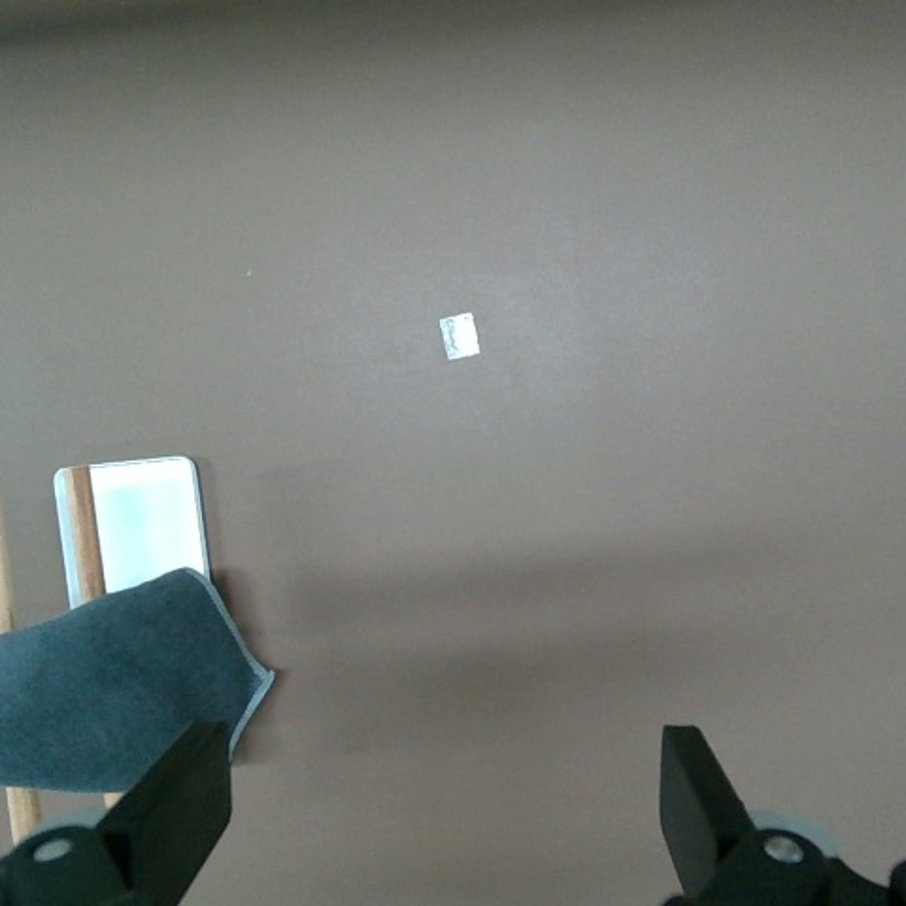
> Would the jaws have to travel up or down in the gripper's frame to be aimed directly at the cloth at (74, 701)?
down
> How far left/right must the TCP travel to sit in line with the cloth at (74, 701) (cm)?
23.4 to the left
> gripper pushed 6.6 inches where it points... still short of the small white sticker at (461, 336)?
yes
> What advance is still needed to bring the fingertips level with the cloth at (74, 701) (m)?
0.248
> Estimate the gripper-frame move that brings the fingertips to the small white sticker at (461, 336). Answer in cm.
1.4 to the left, 12.0 up, 37.5 forward
